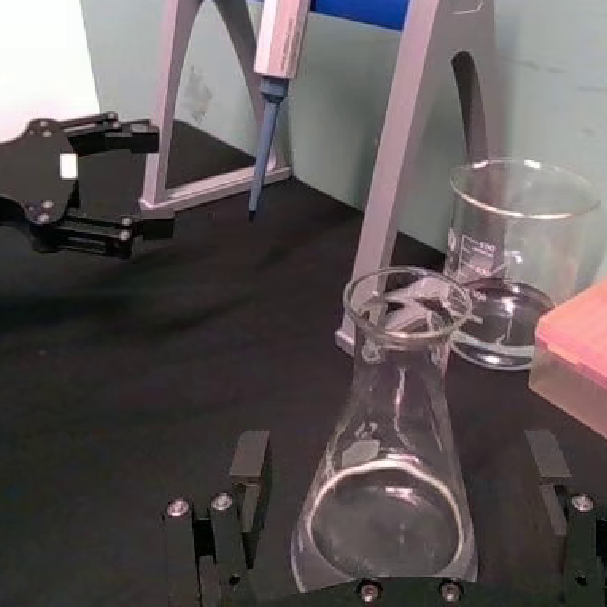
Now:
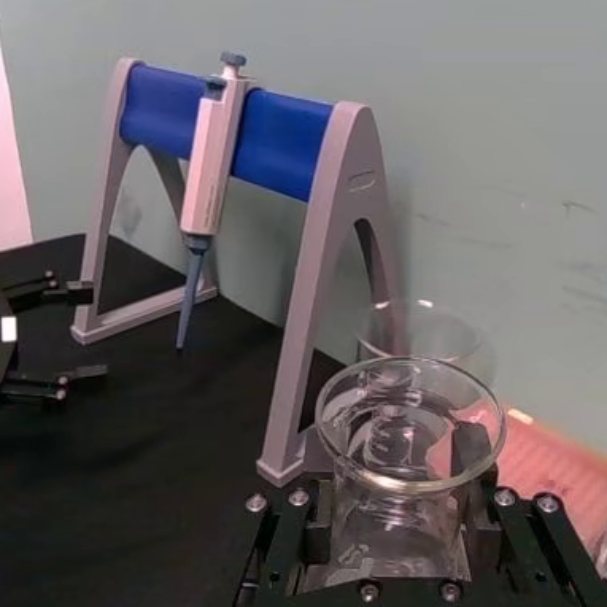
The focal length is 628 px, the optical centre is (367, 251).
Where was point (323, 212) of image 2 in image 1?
[420, 36]
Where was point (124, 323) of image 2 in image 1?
[193, 198]
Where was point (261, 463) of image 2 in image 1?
[340, 333]
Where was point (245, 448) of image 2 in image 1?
[322, 319]
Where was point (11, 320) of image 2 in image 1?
[71, 157]
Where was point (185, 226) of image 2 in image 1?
[259, 73]
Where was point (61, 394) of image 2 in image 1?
[124, 235]
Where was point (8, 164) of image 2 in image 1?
[77, 53]
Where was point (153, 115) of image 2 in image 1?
out of view
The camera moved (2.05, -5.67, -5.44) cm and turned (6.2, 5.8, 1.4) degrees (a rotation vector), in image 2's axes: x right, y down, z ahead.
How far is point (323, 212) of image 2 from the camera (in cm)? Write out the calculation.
In image 1: (420, 36)
Lens distortion: small
Without the rotation = (420, 36) rotated by (-6.2, -5.8, -1.4) degrees = (351, 110)
Disparity in y = 110 − 212 = -102 px
Pixels from centre = 110 − 251 = -141 px
Depth = (focal length × move down − pixels from centre × move ahead) / disparity = (628 × (-5.67) − (-141) × (-5.44)) / (-102) = (-3560.76 − 767.04) / (-102) = -4327.8 / (-102) = 42.4 cm
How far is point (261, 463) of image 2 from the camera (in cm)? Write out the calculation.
In image 1: (340, 333)
Lens distortion: small
Without the rotation = (340, 333) rotated by (-6.2, -5.8, -1.4) degrees = (277, 406)
Disparity in y = 406 − 463 = -57 px
Pixels from centre = 406 − 251 = 155 px
Depth = (focal length × move down − pixels from centre × move ahead) / disparity = (628 × (-5.67) − 155 × (-5.44)) / (-57) = (-3560.76 − (-843.2)) / (-57) = -2717.56 / (-57) = 47.7 cm
